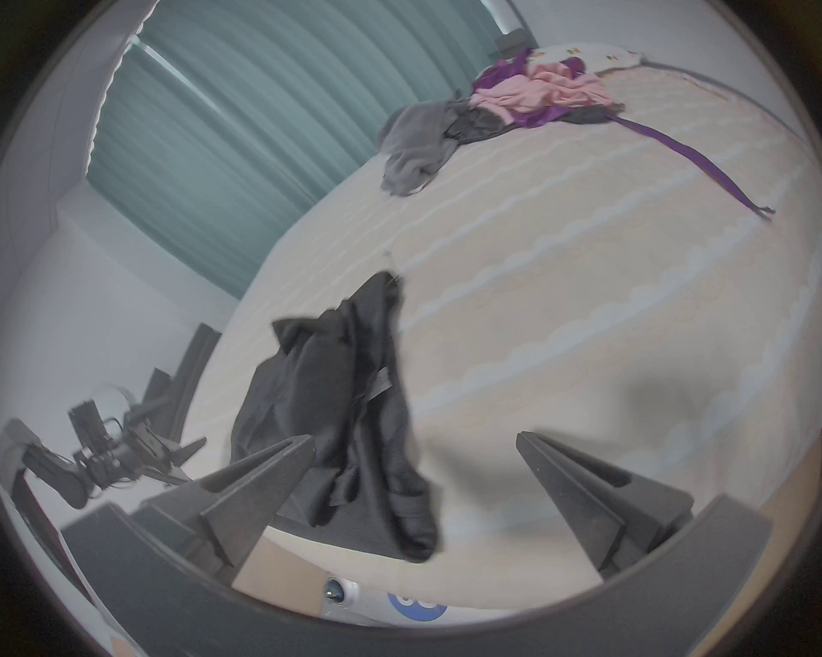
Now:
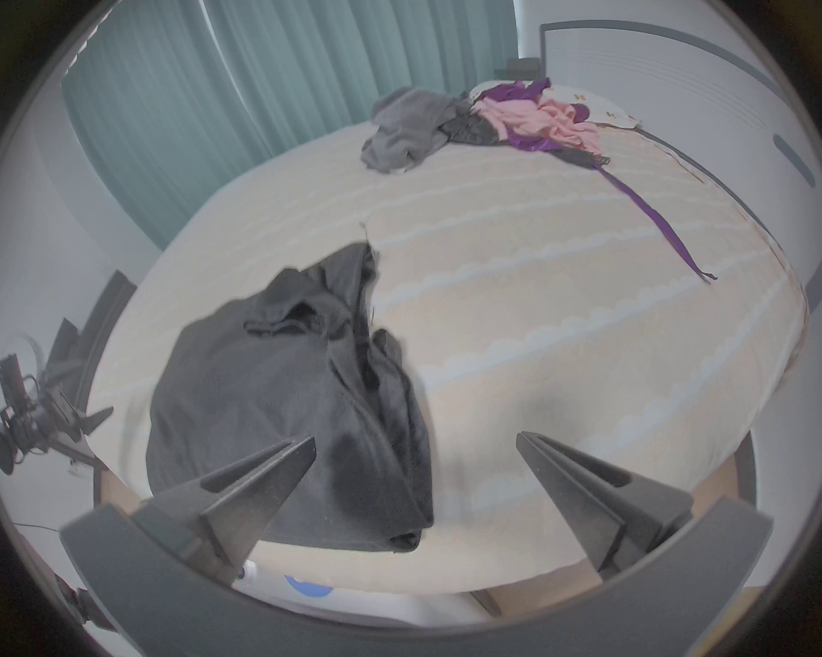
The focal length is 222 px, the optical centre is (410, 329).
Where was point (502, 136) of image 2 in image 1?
[508, 120]
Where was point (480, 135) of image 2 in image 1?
[486, 127]
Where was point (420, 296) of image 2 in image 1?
[440, 313]
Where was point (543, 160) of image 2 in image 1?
[553, 130]
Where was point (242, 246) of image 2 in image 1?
[297, 291]
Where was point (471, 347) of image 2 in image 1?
[489, 358]
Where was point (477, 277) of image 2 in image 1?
[494, 281]
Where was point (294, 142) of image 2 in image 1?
[332, 184]
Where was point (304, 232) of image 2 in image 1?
[343, 271]
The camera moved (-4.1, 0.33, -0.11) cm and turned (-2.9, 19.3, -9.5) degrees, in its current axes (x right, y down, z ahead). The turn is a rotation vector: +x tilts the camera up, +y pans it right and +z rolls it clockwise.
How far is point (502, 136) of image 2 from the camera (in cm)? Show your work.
In image 1: (508, 120)
Lens distortion: too large to triangulate
Depth by eye ≈ 32.5 cm
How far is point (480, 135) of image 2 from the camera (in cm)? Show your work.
In image 1: (486, 127)
Lens distortion: too large to triangulate
Depth by eye ≈ 33.9 cm
